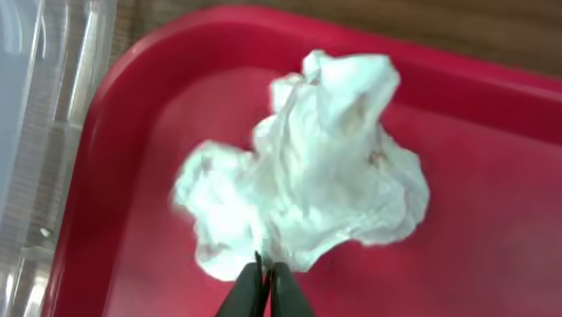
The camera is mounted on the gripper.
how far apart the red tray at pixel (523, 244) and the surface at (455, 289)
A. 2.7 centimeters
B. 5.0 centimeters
A
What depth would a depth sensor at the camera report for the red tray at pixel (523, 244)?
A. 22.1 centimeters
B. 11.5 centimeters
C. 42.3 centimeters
B
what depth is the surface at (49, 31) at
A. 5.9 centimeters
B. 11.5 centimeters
B
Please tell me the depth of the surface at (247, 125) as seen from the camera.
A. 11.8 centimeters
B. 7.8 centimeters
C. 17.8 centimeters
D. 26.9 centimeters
A
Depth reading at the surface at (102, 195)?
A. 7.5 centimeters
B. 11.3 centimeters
B
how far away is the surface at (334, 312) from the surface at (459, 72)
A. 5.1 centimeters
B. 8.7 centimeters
B
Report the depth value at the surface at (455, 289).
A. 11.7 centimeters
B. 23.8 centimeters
A
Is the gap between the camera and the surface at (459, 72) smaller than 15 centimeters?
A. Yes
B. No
A
